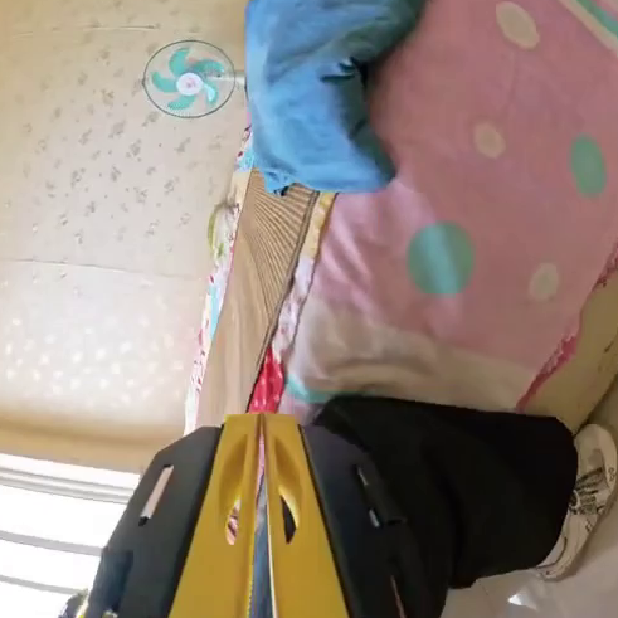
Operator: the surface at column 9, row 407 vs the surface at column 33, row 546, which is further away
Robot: the surface at column 9, row 407
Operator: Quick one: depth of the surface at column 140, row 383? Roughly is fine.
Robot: 2.1 m
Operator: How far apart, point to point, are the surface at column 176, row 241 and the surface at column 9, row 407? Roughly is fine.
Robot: 1.7 m
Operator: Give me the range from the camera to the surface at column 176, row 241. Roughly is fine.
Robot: 1.8 m
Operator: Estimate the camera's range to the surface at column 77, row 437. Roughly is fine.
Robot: 2.1 m
